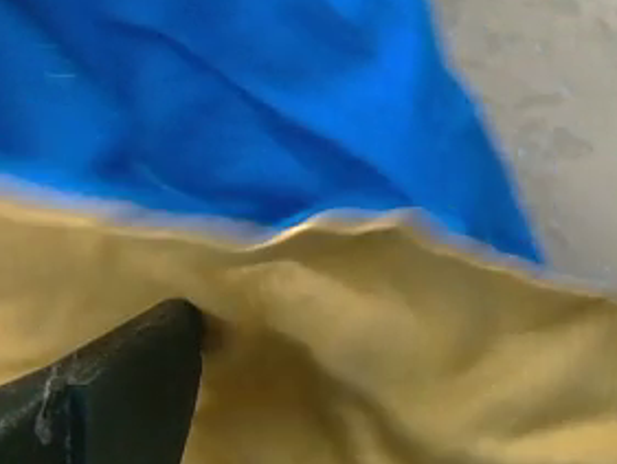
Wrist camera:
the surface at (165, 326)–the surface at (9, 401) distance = 3.6 centimetres.
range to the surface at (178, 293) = 15.8 centimetres.
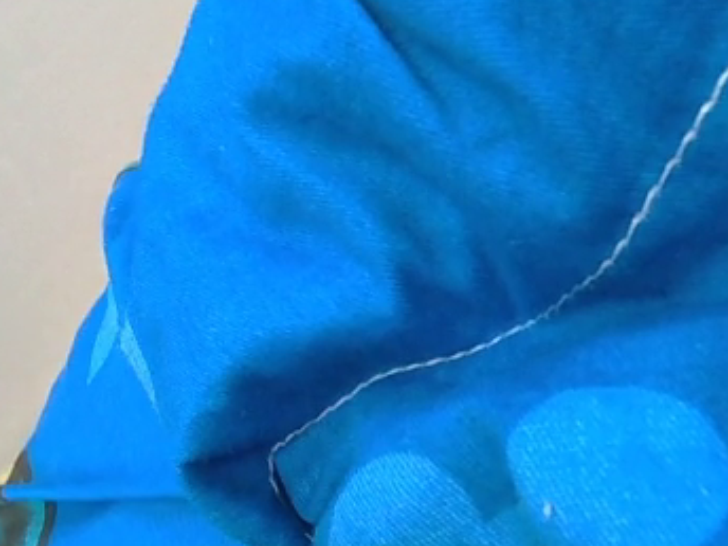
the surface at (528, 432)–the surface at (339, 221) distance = 3.3 centimetres.
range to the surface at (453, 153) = 9.2 centimetres.
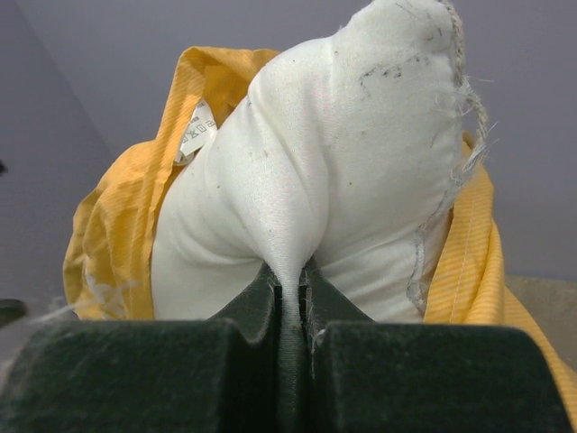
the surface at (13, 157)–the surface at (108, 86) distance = 20.4 centimetres.
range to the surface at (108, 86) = 64.7 centimetres.
